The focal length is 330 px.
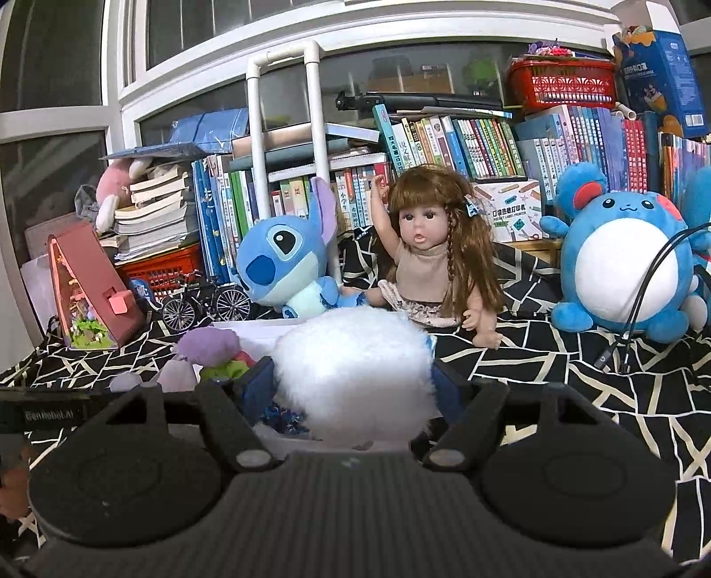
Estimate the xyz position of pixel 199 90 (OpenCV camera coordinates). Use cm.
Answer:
(-38.2, -48.8, 66.7)

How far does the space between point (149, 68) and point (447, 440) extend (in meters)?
1.150

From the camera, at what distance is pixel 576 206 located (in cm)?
38.0

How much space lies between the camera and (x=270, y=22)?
22.41 inches

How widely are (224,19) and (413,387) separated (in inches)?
40.80

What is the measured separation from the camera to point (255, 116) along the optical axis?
49.0 cm

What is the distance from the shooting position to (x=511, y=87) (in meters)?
0.529

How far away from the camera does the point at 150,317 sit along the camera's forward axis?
23.43 inches

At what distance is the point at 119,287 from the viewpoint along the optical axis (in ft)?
1.808

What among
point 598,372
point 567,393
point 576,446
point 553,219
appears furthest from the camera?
point 553,219

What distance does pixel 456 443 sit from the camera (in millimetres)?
61

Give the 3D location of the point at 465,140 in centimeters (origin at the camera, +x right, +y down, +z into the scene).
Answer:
(19.4, -24.5, 50.8)

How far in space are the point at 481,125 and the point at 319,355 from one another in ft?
1.741

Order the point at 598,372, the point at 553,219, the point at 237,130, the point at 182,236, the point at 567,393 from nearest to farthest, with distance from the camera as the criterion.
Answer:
the point at 567,393, the point at 598,372, the point at 553,219, the point at 182,236, the point at 237,130

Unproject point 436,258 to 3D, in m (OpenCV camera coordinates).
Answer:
(0.111, -0.033, 0.424)

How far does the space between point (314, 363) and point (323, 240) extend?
0.364 meters

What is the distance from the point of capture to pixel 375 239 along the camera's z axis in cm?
51.5

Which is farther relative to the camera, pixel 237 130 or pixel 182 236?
pixel 237 130

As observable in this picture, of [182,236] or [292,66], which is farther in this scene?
[292,66]

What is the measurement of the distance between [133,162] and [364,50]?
55.3 cm

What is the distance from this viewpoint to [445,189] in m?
0.383

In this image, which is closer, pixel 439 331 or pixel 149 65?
pixel 439 331

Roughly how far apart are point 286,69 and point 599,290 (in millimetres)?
783
